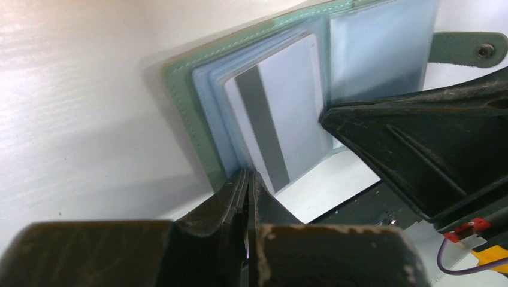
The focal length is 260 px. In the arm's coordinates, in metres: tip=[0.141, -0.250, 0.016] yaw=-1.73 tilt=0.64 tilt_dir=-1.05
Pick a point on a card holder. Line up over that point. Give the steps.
Card holder: at (339, 51)
Where the gripper would land: (241, 166)
Error right in the picture ≈ 0.062 m
Error up in the picture ≈ 0.063 m
Picture right, in the arm's axes = (cos(yaw), sin(yaw)) = (cos(-1.73), sin(-1.73)) = (-0.159, -0.987)
Picture up, in the arm's axes = (-sin(yaw), cos(yaw)) = (0.987, -0.159)
Move = error right × picture right + error up × picture up = 0.062 × (-0.159, -0.987) + 0.063 × (0.987, -0.159) = (0.052, -0.071) m
Goal = tip + move = (0.141, -0.250) + (0.052, -0.071) = (0.193, -0.321) m
Distance to move = √(0.052² + (-0.071)²) = 0.088 m
Lined up before moving (within 0.02 m)? 0.088 ≥ 0.02, so no
